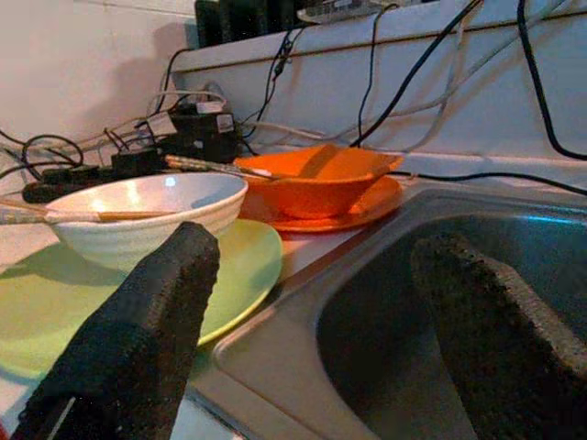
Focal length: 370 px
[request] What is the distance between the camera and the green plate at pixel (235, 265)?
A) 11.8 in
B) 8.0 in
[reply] A)
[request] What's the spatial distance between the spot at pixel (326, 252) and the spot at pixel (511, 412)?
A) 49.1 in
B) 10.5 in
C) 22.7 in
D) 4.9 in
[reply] B)
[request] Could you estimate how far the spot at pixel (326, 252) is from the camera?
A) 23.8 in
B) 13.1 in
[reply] B)
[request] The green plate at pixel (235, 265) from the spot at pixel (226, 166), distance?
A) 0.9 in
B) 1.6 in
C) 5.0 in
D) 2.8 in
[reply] C)
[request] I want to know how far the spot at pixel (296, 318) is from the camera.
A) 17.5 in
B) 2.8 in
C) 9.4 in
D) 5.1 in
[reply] C)
